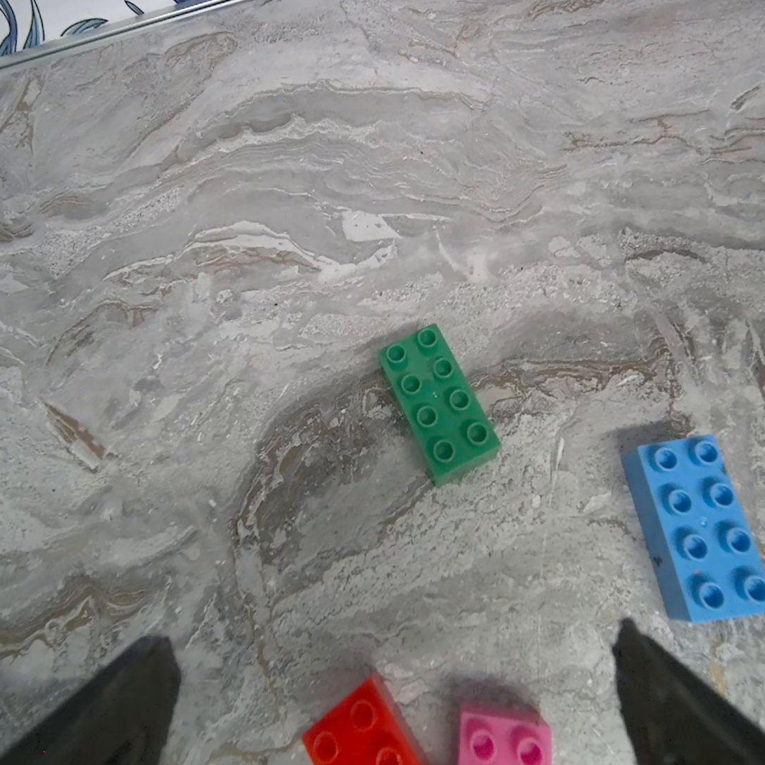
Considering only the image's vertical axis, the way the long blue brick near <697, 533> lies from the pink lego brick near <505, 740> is up.
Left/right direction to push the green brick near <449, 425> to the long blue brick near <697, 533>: right.
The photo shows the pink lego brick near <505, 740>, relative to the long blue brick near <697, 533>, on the left.
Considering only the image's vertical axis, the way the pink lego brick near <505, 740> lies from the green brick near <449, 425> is down.
